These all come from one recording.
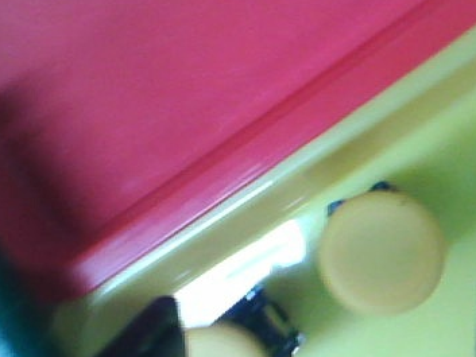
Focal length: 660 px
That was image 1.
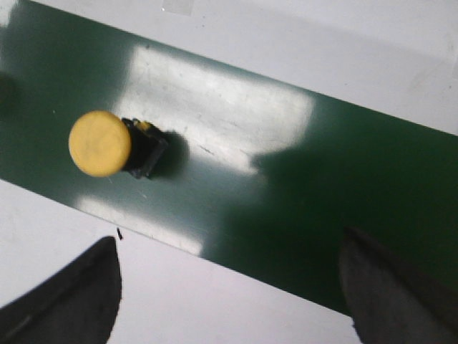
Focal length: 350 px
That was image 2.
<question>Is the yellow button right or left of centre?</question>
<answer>left</answer>
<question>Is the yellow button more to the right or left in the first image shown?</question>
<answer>right</answer>
